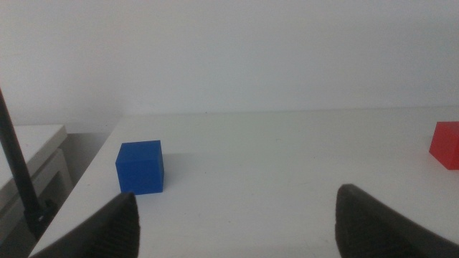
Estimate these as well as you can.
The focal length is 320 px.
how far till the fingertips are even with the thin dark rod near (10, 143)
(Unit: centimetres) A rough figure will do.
It's 27 centimetres.

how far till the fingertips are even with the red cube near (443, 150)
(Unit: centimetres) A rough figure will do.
It's 31 centimetres.

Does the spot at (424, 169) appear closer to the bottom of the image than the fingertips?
No.

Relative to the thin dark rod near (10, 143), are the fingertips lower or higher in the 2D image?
In the 2D image, the fingertips appear lower than the thin dark rod near (10, 143).

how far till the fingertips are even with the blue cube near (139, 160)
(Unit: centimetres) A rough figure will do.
It's 26 centimetres.

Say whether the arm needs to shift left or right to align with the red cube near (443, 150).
Should be right.

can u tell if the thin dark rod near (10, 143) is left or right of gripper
That's left.

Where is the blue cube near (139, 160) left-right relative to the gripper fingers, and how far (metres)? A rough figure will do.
I'd say 0.11 metres to the left.

